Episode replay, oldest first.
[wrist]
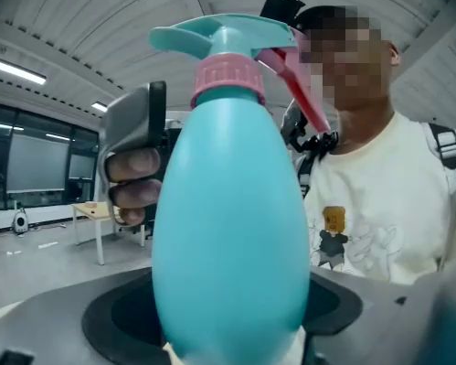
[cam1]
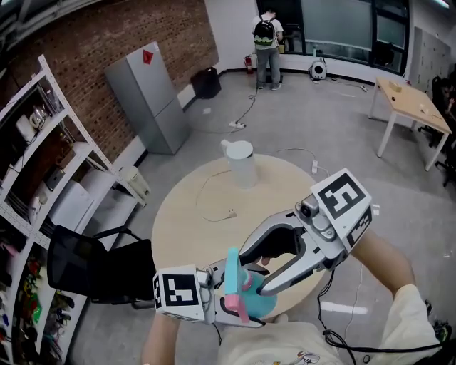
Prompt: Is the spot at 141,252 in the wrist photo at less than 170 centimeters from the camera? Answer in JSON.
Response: {"estimate": false}

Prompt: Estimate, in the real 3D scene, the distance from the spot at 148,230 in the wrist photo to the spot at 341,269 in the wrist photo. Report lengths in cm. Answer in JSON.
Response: {"estimate_cm": 381}

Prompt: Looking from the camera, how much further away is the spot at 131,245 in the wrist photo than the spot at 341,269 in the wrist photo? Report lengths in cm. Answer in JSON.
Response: {"estimate_cm": 211}

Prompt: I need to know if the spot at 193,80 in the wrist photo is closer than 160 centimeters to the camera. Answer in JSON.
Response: {"estimate": false}

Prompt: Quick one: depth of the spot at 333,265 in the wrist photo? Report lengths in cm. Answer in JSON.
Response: {"estimate_cm": 18}

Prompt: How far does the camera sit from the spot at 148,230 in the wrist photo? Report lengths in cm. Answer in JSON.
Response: {"estimate_cm": 308}

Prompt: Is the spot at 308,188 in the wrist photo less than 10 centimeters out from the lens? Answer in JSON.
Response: {"estimate": false}

